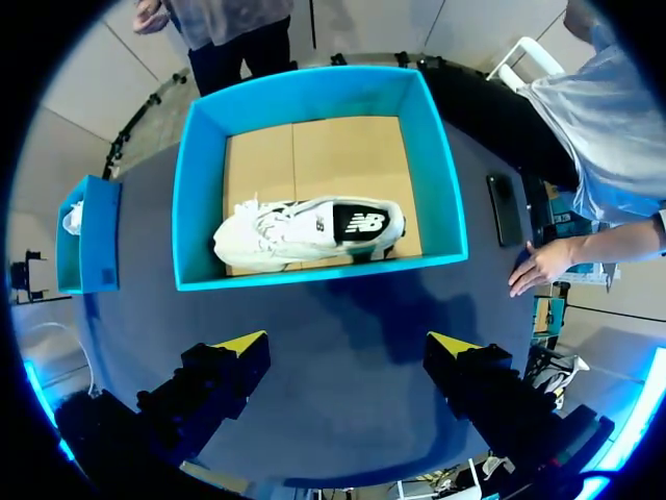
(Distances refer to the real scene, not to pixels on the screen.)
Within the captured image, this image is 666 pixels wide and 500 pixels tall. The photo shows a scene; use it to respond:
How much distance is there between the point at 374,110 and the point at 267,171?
234 millimetres

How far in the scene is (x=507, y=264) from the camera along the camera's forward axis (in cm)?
38.6

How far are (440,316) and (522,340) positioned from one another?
0.921ft

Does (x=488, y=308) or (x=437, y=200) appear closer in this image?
(x=437, y=200)

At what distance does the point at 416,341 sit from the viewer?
0.373 m

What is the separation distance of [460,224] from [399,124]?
0.870ft

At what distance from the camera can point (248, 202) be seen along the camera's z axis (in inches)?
10.83

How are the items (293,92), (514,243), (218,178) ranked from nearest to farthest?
(293,92)
(218,178)
(514,243)

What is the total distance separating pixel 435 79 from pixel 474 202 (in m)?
0.289

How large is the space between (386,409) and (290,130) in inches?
23.30

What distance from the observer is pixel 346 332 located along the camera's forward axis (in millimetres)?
368

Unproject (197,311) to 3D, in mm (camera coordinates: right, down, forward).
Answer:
(-302, 112, 355)

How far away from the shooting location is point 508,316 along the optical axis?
384mm

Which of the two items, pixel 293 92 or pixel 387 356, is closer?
pixel 293 92

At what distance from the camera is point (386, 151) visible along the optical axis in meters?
0.372

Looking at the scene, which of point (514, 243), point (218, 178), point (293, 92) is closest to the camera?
point (293, 92)

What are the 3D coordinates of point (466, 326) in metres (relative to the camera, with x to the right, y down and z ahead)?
(0.240, 0.142, 0.379)

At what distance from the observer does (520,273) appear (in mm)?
365

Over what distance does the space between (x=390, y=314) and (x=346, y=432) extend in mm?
293

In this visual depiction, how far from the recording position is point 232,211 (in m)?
0.358

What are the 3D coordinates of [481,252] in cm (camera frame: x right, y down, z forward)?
(26.8, -0.7, 38.2)

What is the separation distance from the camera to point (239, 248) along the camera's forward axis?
28.6 centimetres
